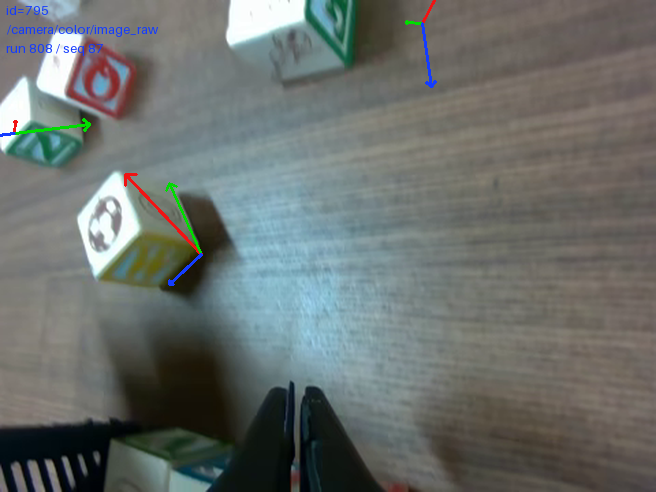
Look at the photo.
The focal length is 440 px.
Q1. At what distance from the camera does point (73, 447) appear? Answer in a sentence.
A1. It's 5.7 in away.

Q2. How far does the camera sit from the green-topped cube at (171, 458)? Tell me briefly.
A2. 5.0 in from the camera.

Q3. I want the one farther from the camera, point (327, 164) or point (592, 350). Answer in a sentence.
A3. Point (327, 164) is the farther one.

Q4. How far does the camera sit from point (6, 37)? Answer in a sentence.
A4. Its depth is about 12.5 in.

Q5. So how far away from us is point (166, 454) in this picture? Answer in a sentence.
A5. Its depth is about 5.1 in.

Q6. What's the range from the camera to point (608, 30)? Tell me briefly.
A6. 4.5 in or so.

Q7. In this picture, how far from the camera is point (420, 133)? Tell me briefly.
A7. About 5.3 in from the camera.

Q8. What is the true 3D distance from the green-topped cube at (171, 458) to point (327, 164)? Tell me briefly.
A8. roughly 4.1 in

